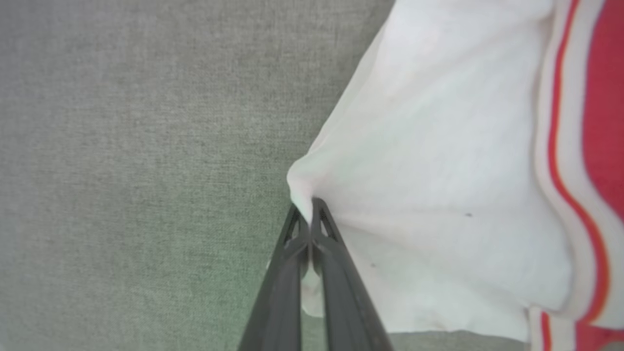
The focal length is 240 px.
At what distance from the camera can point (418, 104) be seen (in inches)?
3.46

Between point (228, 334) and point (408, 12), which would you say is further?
point (228, 334)

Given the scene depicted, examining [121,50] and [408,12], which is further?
[121,50]

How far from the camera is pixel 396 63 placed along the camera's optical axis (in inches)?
3.39

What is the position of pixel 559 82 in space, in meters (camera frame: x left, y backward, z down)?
(-0.091, -0.083, -0.032)

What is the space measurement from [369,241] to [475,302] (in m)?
0.050

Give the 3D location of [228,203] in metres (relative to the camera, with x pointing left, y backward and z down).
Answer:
(0.034, -0.101, 0.015)

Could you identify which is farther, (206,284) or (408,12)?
(206,284)

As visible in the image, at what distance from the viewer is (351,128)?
0.292 feet

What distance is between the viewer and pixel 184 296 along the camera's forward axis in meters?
0.109

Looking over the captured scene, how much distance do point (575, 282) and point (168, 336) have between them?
17.6 centimetres

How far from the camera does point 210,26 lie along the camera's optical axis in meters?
0.101

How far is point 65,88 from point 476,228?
0.201m

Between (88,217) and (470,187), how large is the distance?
172 millimetres

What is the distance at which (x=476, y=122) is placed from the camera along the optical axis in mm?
89

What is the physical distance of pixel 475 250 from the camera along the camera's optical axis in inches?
3.61

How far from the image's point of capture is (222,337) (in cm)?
10.7

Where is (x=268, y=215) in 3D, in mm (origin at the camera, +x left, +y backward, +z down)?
(17, -99, 19)

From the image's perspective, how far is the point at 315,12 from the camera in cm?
9.4

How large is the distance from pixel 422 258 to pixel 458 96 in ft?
0.208

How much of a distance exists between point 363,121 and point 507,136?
55 millimetres
